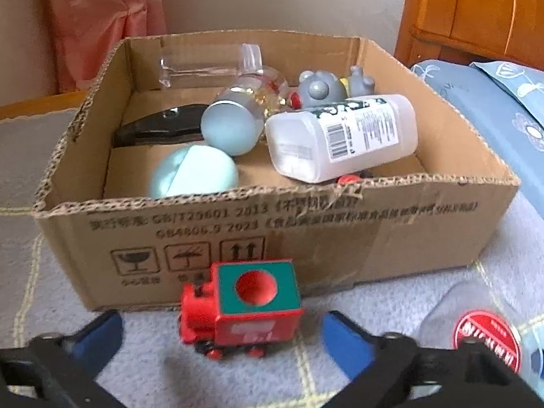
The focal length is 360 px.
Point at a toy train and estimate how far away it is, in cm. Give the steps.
Pixel: (249, 305)
Opposite edges: (181, 312), (302, 307)
Span in the image = √((302 - 181)² + (312 - 307)²) = 121 px
Physical span ≈ 4.8 cm
Depth = focal length · physical span / span in the image = 360 · 4.8 / 121 = 14.3 cm
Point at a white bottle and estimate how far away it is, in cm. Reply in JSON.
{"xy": [324, 143], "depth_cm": 18.5}
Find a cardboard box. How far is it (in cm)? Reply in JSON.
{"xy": [127, 250], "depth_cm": 14.9}
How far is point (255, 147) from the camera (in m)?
0.252
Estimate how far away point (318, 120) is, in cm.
18.4
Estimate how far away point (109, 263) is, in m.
0.154
